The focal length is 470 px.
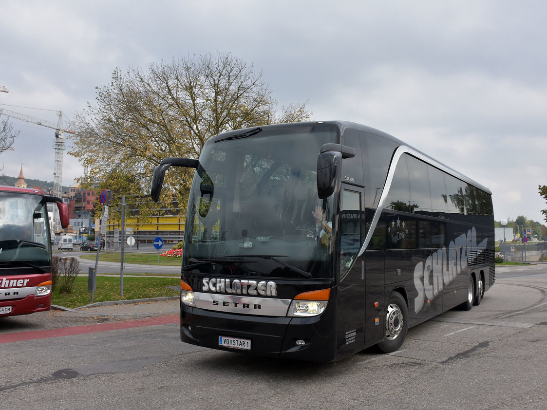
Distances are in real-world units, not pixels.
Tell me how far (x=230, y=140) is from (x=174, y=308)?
24.6 feet

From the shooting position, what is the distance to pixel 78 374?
6.04 m

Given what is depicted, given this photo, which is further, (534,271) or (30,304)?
(534,271)

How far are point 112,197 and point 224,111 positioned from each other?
6325mm

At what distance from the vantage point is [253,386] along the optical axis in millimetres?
5445

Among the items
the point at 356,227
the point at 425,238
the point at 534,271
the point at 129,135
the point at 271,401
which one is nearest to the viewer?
the point at 271,401

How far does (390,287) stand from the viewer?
7.02 meters

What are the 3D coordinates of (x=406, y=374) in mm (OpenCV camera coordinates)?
(1668, 2122, 5903)

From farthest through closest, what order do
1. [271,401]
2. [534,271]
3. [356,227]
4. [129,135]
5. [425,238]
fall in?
[534,271]
[129,135]
[425,238]
[356,227]
[271,401]

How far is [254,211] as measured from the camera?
596cm

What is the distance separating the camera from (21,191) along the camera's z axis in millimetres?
9841

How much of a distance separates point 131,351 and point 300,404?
3665 millimetres

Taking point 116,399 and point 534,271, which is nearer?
point 116,399

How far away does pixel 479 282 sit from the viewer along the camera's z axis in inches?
506

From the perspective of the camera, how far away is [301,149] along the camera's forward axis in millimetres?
6055

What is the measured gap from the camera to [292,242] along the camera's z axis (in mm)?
5582

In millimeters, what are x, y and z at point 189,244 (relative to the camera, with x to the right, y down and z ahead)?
(-1139, 536, 6382)

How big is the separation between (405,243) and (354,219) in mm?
1951

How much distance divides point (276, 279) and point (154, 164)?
47.2ft

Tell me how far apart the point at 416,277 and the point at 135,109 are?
49.1 feet

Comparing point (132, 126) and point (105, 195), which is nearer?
point (105, 195)

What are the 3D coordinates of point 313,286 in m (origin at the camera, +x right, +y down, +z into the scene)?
(0.46, 0.93, 5.41)

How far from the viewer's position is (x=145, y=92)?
20.0m
